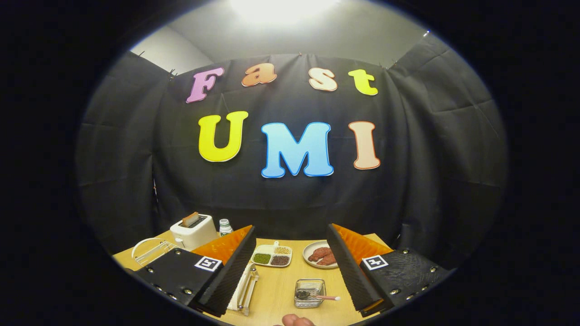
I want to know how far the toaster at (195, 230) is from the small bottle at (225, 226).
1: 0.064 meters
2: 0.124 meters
2
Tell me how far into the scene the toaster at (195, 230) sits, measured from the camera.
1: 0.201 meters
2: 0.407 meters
2
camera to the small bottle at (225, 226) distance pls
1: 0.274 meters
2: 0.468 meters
2
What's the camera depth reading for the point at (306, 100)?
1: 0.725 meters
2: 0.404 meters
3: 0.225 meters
1
